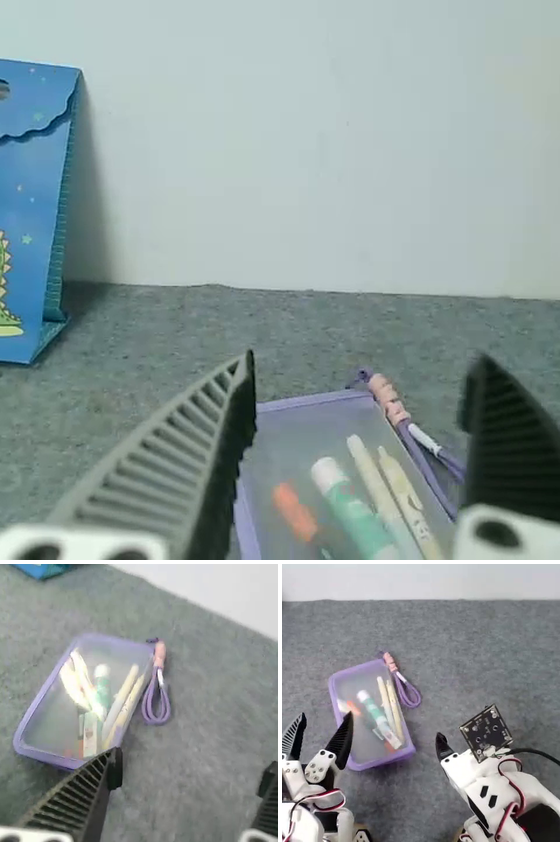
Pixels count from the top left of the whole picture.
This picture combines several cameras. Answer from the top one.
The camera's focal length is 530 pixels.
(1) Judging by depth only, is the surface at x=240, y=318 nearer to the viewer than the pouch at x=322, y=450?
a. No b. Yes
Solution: a
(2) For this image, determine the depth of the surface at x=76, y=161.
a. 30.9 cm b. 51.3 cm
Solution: b
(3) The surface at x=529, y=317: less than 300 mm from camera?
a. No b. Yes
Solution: a
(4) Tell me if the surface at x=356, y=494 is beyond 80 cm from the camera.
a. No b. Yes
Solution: a
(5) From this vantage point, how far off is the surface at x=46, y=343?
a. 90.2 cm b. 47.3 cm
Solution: b
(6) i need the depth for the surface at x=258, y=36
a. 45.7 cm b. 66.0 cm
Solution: a
